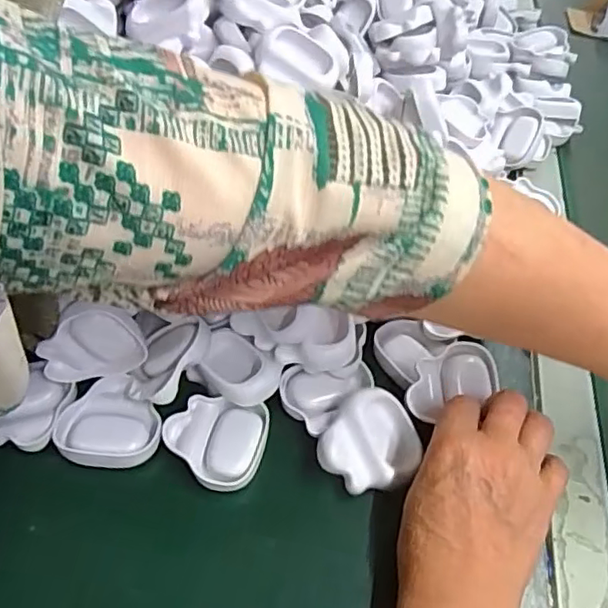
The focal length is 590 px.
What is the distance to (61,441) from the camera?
360mm

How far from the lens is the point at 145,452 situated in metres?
0.364

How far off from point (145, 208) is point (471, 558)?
0.230 metres

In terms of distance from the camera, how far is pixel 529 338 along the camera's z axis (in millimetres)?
312

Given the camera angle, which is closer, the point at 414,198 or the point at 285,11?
the point at 414,198

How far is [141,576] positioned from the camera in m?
0.335

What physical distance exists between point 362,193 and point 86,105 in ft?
0.373

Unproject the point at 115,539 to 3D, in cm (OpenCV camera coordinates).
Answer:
(-11.0, 13.8, 34.7)

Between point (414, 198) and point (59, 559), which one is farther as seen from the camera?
point (59, 559)

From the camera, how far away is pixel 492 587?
0.952 feet

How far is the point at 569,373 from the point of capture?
0.423m

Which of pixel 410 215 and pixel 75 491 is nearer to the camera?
pixel 410 215

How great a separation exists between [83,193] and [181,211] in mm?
36

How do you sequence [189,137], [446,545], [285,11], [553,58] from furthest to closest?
1. [553,58]
2. [285,11]
3. [446,545]
4. [189,137]

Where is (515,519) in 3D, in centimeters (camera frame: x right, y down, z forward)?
(11.0, 11.2, 30.9)

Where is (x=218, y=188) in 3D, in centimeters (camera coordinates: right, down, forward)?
(-3.4, -4.6, 23.7)

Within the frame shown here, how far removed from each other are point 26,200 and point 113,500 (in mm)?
219

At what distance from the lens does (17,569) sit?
1.069 ft

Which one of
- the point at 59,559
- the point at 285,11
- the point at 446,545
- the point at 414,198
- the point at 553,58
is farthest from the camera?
the point at 553,58

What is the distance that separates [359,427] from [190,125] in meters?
0.216

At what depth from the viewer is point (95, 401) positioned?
0.388 meters

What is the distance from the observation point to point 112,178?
0.705 feet

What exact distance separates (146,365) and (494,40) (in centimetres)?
55.9
